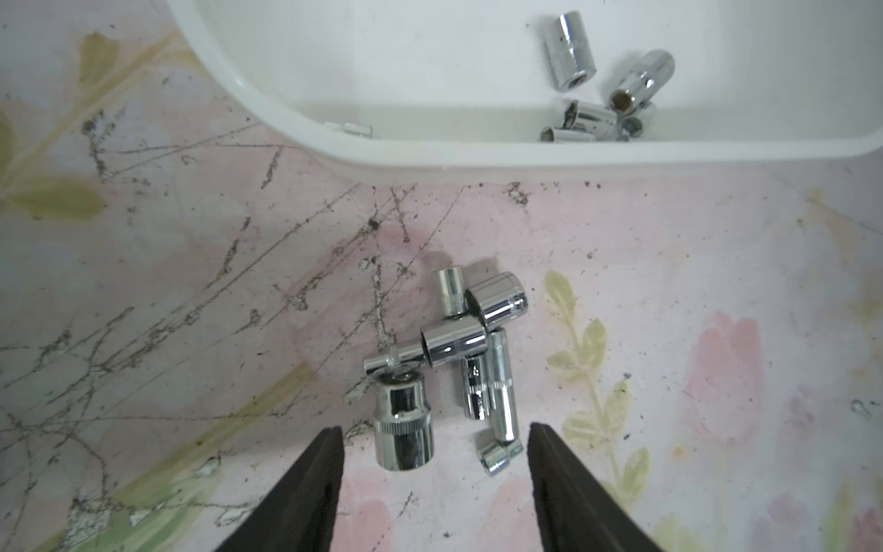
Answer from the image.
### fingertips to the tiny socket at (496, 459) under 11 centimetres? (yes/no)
Yes.

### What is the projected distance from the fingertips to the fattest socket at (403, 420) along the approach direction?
1.9 centimetres.

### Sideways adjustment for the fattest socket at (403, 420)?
Left: 1.3 centimetres.

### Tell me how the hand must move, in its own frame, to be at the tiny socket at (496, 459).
Right: 2.6 centimetres, down: 4.3 centimetres, forward: 2.3 centimetres.

